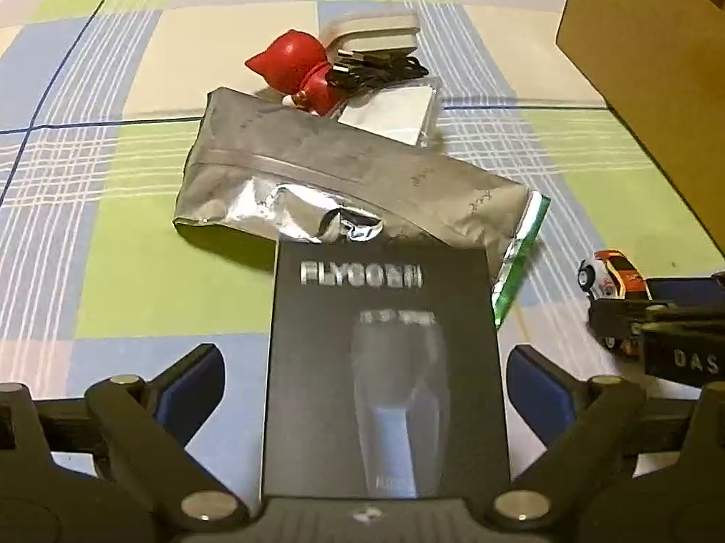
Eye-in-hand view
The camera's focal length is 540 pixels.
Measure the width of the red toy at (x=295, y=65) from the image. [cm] 4.0
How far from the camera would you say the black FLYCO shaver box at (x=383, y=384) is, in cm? 12.9
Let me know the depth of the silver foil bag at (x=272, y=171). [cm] 24.2
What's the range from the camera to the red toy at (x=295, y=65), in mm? 329
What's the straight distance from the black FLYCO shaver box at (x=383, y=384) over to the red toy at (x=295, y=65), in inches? 9.8
